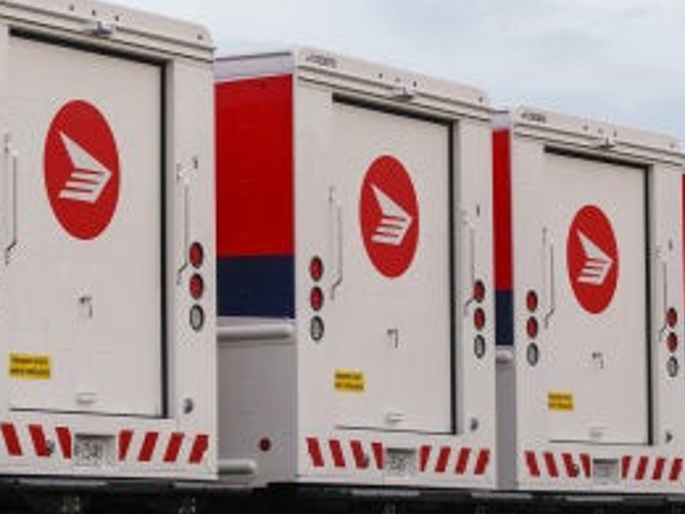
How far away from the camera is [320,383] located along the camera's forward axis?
63.2ft

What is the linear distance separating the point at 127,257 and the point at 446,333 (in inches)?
144

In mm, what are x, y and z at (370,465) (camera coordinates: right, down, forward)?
(194, 1461, 19740)

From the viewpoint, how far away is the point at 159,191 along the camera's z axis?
59.8 feet

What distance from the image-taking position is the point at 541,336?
22.0 metres

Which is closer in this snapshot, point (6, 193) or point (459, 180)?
point (6, 193)

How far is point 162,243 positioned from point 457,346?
11.1 ft

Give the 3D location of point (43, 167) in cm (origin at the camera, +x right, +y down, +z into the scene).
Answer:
(-183, -55, 1719)

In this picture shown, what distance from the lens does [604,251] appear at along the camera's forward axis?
2284cm

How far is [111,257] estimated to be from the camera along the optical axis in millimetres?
17791

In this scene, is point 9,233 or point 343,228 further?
point 343,228

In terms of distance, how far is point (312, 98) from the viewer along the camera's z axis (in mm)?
19387

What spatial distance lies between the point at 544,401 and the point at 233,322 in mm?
3532

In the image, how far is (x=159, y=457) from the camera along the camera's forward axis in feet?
58.7

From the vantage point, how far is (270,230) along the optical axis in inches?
762

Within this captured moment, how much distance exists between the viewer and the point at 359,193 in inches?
786

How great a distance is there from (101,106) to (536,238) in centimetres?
528

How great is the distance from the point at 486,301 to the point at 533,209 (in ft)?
3.97

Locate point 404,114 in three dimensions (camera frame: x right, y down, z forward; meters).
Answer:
(0.46, -1.05, 20.62)

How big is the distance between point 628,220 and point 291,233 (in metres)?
4.83
